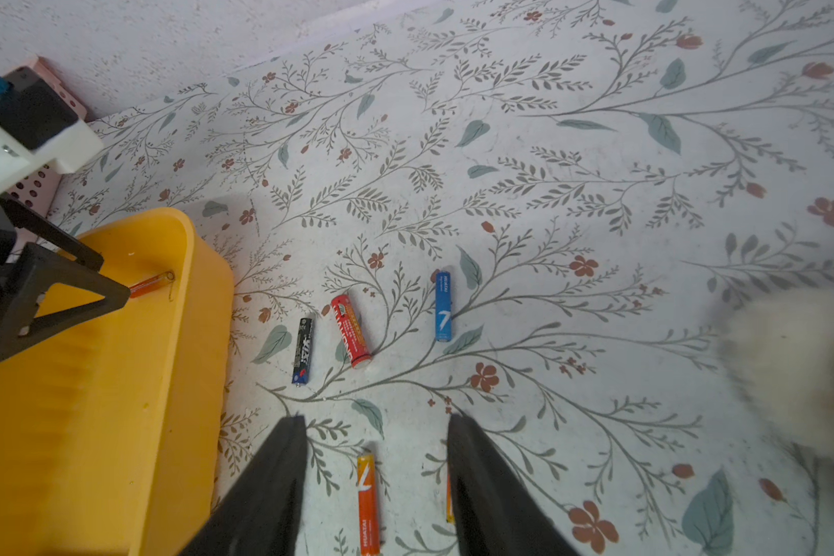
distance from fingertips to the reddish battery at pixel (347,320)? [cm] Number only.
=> 14.0
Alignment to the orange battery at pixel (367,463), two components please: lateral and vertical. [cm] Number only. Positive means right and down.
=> [-0.6, 10.4]
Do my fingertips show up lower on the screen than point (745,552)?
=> nope
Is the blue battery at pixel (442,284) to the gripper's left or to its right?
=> right
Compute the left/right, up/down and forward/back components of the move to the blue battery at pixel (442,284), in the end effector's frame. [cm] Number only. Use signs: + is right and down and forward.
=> [4.3, 3.8, 13.2]
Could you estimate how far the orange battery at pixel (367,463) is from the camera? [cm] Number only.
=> 19.6
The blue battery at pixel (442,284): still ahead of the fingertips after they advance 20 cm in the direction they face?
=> nope
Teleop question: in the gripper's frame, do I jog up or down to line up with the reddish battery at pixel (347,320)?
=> down
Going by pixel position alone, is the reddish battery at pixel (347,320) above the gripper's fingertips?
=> yep
